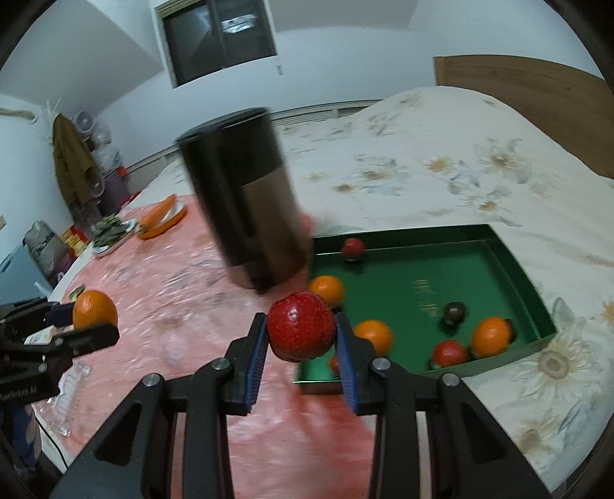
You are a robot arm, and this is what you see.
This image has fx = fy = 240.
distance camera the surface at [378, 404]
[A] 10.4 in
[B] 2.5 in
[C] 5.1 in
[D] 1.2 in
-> [B] 2.5 in
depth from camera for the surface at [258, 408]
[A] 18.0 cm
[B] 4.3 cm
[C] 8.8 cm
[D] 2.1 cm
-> [A] 18.0 cm
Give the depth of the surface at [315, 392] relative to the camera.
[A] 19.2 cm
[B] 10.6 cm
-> [A] 19.2 cm
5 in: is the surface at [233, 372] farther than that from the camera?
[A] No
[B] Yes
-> [A] No
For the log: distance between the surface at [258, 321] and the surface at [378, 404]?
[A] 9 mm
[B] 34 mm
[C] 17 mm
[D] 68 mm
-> [D] 68 mm
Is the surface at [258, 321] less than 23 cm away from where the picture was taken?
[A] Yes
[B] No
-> [A] Yes
